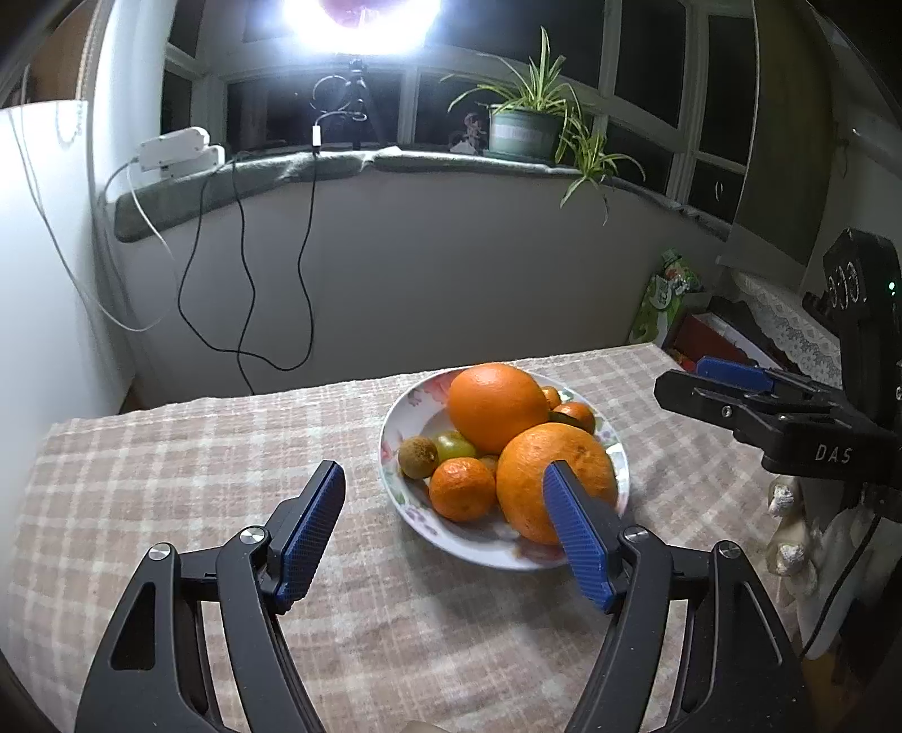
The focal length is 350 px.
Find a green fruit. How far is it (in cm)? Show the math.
Pixel: (418, 454)
Edges: (414, 437), (422, 478)
Span in pixels = sqrt((422 - 414)^2 + (478 - 437)^2) = 42 px
Real span: about 2.6 cm
Depth = focal length * real span / span in pixels = 350 * 2.6 / 42 = 21.7 cm
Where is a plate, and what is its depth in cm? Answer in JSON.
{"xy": [490, 543], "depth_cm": 18.3}
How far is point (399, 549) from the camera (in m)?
0.197
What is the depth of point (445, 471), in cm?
19.3
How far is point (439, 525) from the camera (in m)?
0.188
